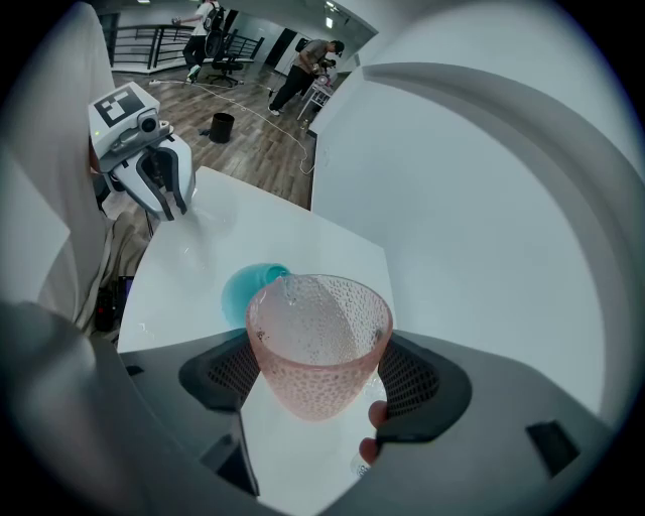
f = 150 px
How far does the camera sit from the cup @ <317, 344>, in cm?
10.7 cm, roughly.
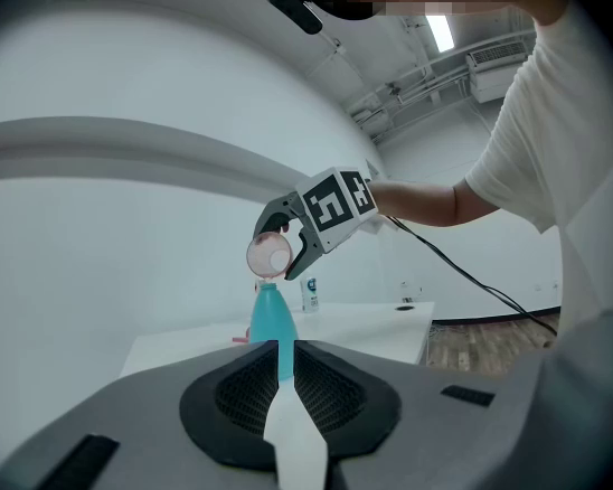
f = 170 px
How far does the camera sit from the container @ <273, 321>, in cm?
21.4 cm, roughly.
